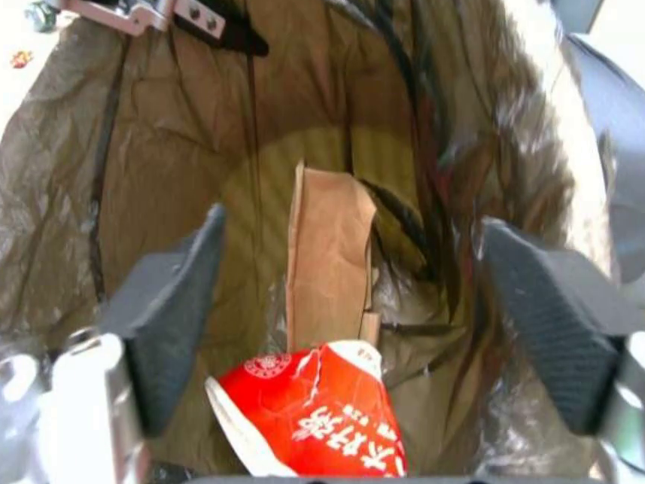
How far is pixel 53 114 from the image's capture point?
0.637 ft

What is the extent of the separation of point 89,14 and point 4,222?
0.279 ft

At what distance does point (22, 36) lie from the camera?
1.11m

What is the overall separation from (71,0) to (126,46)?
0.148 ft

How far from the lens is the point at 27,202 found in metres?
0.19

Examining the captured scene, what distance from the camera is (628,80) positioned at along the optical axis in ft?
2.32

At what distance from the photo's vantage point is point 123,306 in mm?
83

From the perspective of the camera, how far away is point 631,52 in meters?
0.86

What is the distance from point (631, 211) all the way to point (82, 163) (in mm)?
719

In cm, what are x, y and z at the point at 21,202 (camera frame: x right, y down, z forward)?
(-15.0, -1.5, 18.7)

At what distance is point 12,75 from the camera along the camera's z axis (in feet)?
3.23

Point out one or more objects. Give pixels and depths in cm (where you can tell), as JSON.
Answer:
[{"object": "tan paper bag", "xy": [328, 259]}, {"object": "small red scrap", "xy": [20, 58], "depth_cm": 103.8}, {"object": "crumpled red-and-white paper cup", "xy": [320, 415]}]

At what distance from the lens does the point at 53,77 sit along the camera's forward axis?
19.1cm

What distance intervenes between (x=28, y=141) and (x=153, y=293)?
0.15 metres

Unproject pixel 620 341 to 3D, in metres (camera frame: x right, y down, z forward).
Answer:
(0.063, 0.016, 0.076)
